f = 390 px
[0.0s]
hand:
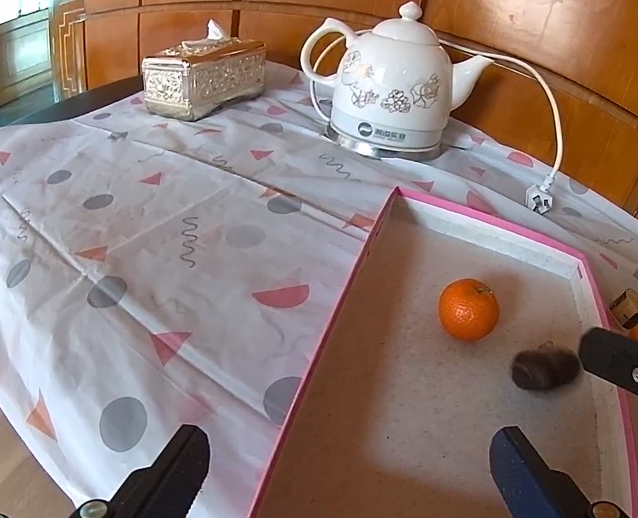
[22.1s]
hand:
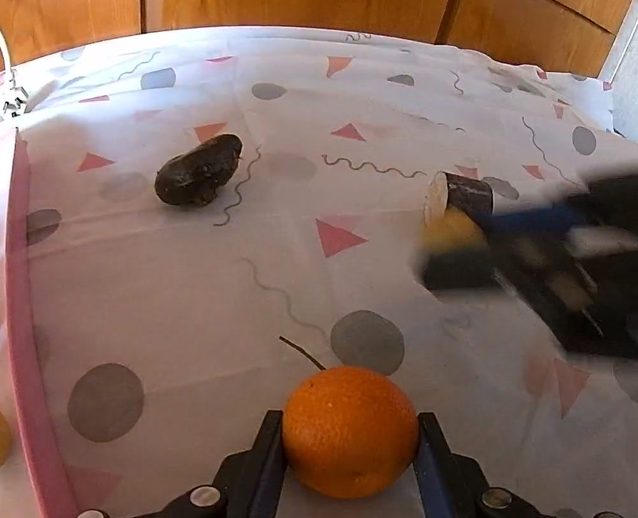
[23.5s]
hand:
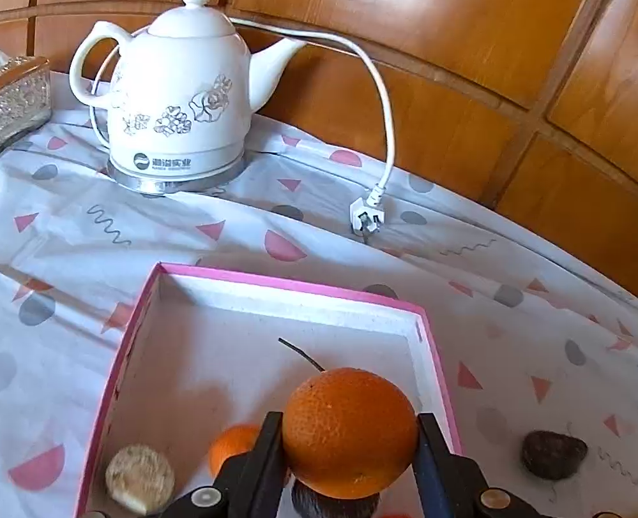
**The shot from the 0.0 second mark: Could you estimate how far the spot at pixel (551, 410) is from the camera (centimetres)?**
Close to 20.0 centimetres.

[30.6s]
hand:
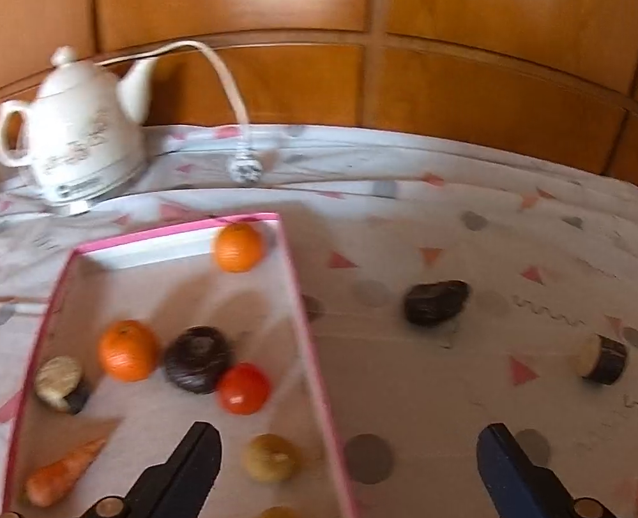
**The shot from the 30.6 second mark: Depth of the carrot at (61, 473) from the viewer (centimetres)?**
15.9 centimetres.

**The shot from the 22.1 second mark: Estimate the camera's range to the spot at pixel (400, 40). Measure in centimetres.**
46.5 centimetres.

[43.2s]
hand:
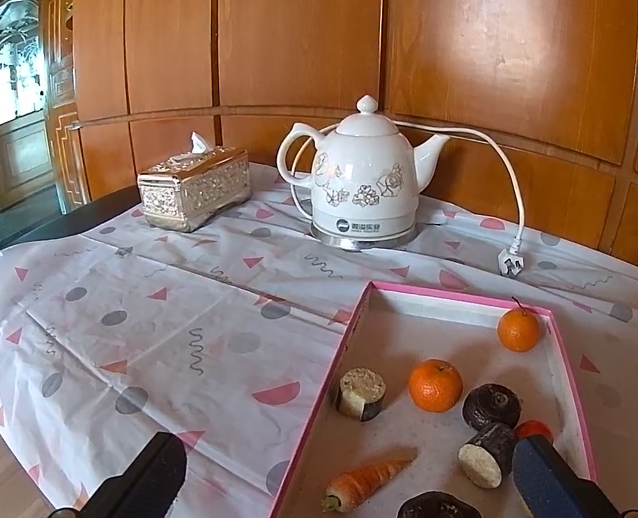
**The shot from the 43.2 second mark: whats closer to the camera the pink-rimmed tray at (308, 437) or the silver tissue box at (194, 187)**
The pink-rimmed tray sits closer.

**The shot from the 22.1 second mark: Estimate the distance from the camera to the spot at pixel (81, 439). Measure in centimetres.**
I'd say 10.6 centimetres.

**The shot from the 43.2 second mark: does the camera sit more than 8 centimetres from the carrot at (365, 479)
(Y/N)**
Y.

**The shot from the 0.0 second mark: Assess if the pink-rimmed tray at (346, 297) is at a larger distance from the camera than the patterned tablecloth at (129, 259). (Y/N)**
N.

